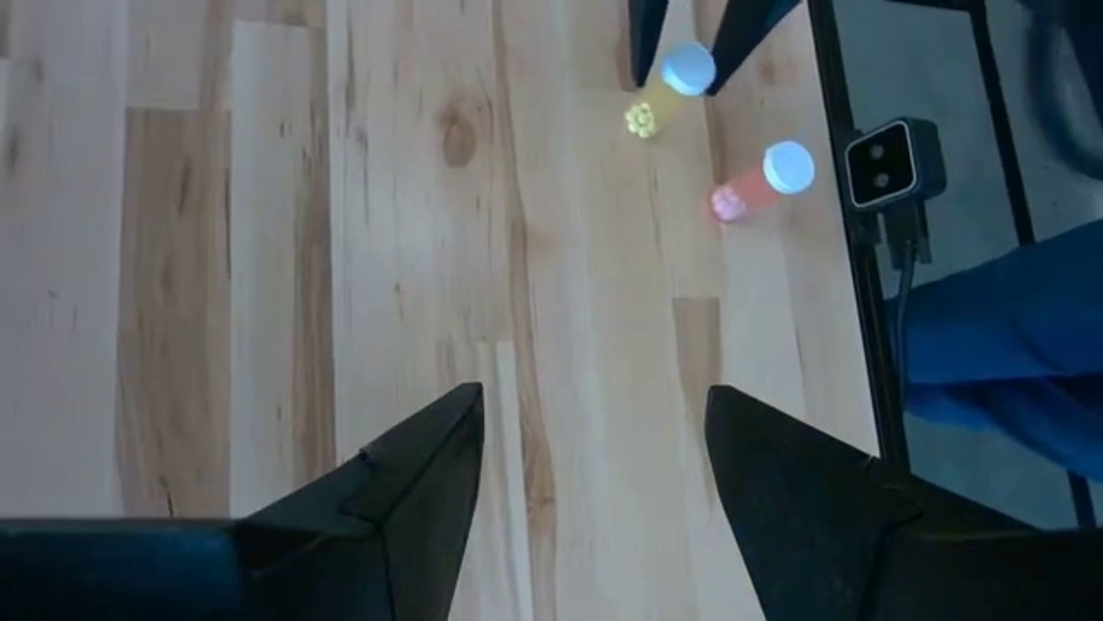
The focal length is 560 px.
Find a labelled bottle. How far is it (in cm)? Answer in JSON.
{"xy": [686, 75], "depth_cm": 27.6}
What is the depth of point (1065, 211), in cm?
167.6
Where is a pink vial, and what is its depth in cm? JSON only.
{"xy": [783, 178], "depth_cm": 28.4}
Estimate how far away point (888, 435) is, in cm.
35.4
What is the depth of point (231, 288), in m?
0.259
